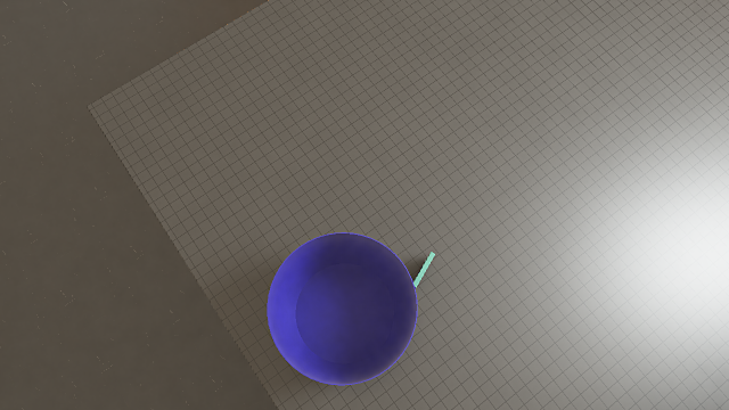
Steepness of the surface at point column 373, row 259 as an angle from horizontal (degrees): 70 degrees
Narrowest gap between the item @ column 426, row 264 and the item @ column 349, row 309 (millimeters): 11 mm
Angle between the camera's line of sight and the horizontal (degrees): 73 degrees
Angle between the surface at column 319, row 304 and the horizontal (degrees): 0 degrees
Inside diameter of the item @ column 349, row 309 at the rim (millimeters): 194 mm
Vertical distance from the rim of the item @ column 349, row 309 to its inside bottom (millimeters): 99 mm
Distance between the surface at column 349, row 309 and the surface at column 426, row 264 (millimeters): 134 mm
